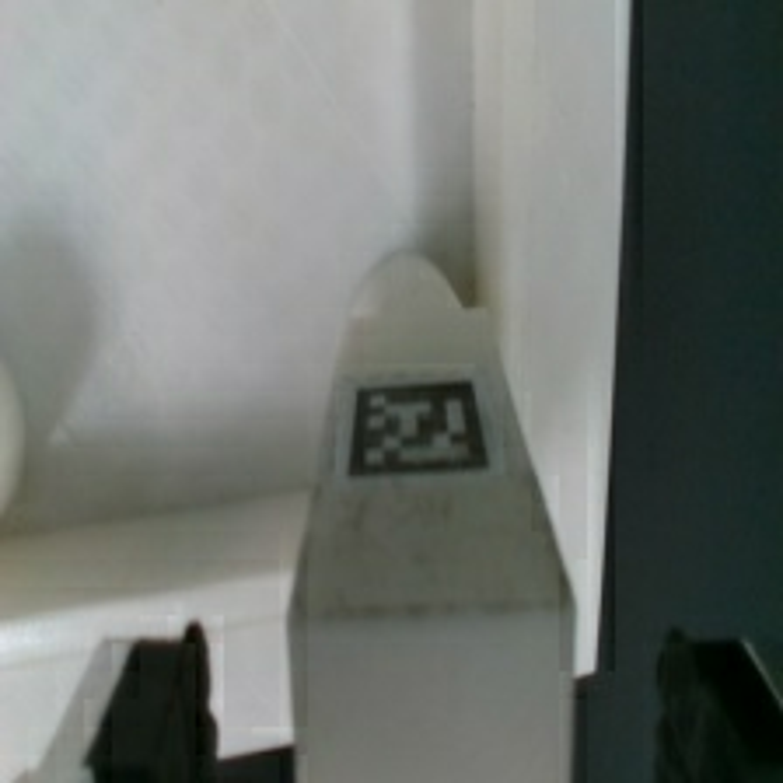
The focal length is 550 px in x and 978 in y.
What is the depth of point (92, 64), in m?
0.13
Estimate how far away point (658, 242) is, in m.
0.15
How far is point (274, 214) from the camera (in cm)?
13.8
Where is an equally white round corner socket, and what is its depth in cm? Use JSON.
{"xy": [407, 288], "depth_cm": 13.5}
